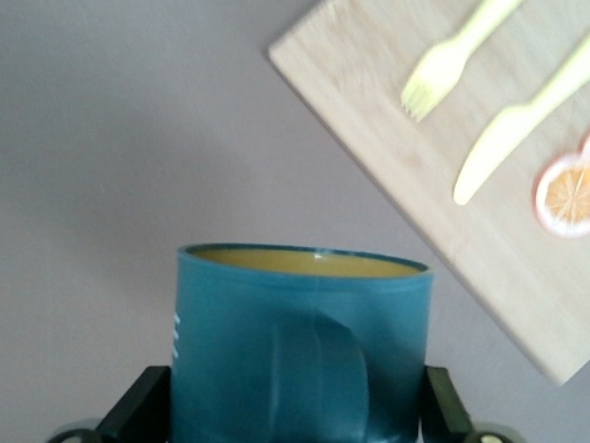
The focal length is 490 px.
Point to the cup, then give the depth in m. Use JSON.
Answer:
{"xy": [298, 336], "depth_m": 0.101}

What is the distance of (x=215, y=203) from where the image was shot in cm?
34.4

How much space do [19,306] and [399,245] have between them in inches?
10.59

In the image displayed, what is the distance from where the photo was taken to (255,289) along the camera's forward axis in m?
0.109

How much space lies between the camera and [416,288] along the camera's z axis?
0.547 ft

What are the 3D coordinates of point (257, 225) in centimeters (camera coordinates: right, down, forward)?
(-2.6, 0.3, 34.8)

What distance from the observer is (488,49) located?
0.326m

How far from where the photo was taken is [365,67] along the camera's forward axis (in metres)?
0.324

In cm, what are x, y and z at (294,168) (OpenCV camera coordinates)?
(0.0, -3.7, 34.5)

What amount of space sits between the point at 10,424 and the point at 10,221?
0.143m

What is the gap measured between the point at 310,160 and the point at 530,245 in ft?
0.563

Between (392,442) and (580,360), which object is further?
(580,360)

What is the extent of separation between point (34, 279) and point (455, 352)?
0.307m

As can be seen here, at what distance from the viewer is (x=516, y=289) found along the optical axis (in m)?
0.348

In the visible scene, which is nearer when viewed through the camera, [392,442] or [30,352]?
[392,442]

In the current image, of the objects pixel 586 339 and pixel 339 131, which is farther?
pixel 586 339

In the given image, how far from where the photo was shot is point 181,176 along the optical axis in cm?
34.1

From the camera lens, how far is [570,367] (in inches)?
14.10
